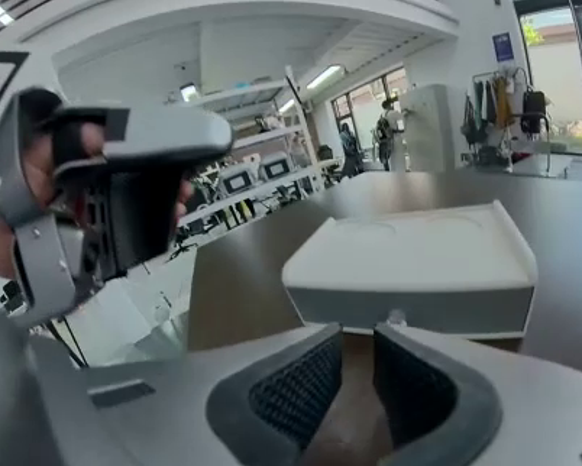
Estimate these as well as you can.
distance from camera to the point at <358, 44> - 3.12 metres.
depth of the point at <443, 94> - 3.05 metres.
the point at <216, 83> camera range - 3.47 metres.
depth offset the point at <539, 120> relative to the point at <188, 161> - 1.45 metres.
